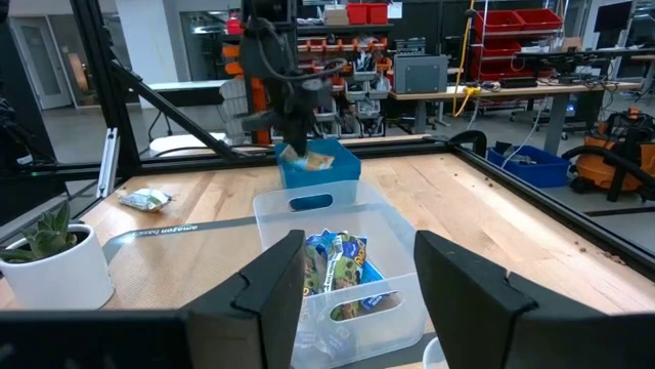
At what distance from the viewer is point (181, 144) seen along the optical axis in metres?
0.95

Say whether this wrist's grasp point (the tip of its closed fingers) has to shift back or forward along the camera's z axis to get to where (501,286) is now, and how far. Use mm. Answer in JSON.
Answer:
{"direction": "back", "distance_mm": 41}

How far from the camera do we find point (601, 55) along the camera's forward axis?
9.625ft

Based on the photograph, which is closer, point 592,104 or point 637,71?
point 592,104

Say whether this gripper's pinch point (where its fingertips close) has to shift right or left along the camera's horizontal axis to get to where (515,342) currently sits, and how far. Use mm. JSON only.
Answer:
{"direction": "right", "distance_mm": 23}

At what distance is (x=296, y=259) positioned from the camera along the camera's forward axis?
8.6 centimetres

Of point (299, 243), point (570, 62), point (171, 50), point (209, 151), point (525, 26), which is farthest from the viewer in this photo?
point (171, 50)

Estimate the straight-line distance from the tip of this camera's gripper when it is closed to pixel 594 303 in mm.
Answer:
328

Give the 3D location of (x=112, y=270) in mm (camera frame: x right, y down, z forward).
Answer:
(-259, 102, 395)

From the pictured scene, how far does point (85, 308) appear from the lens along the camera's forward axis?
0.32 meters

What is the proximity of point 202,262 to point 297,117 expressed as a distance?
262mm

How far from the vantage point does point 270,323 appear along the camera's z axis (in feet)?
0.21

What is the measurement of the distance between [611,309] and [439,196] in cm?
27.8

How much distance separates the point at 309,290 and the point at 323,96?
1.048 ft

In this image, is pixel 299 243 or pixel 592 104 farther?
pixel 592 104

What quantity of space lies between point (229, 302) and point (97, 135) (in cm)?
412.1

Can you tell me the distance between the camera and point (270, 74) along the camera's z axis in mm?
457

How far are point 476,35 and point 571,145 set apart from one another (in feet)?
4.98

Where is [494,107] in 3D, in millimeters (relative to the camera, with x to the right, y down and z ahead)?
(1947, -910, 3857)

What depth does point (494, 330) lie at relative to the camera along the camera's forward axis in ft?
0.21

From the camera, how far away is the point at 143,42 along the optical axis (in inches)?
167.80

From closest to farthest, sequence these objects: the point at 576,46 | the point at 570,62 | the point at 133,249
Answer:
the point at 133,249
the point at 570,62
the point at 576,46

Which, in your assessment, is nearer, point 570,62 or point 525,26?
point 570,62

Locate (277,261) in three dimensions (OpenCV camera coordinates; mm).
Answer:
(-12, 18, 80)

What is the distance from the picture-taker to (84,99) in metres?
4.29

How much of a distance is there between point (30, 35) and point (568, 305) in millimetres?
5543

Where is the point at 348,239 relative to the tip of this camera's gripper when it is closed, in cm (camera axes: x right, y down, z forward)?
(1.1, 3.7, 23.5)
